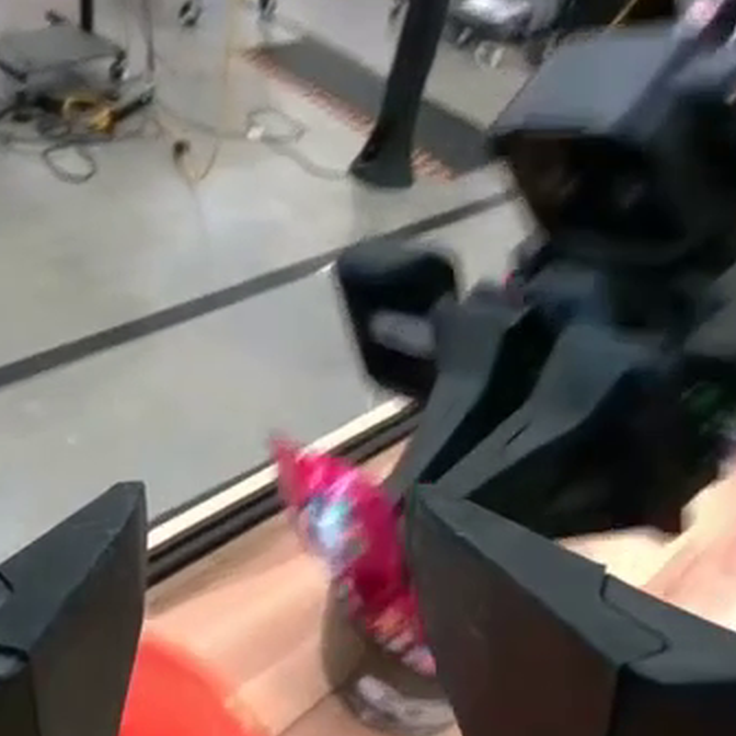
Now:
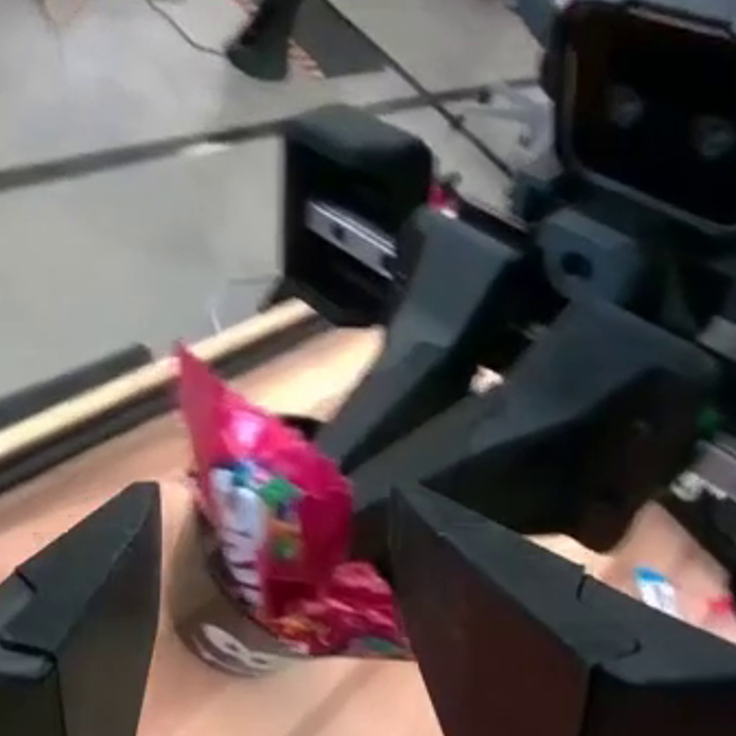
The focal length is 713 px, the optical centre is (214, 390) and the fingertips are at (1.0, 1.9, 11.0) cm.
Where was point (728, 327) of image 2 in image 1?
[703, 326]
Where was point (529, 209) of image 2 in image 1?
[526, 277]
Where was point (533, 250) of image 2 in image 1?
[533, 308]
